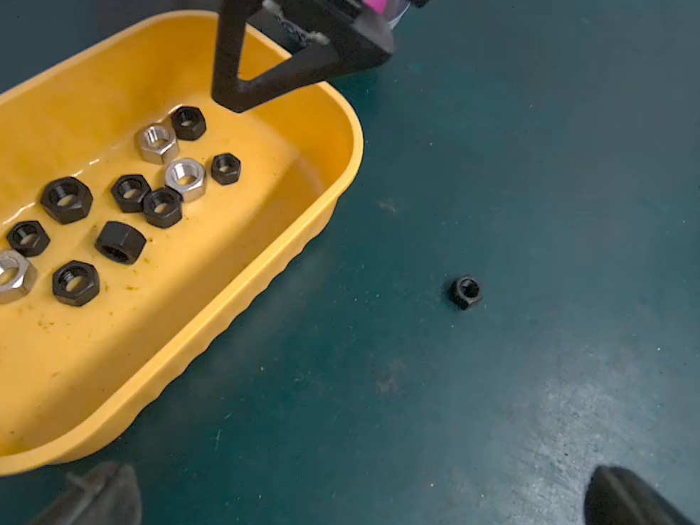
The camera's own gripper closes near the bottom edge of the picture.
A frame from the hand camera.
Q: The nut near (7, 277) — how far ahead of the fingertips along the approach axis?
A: 6.3 in.
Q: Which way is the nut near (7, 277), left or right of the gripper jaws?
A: Left, no doubt.
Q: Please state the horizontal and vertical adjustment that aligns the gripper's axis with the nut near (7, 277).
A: Go 7.7 in left and 2.2 in down.
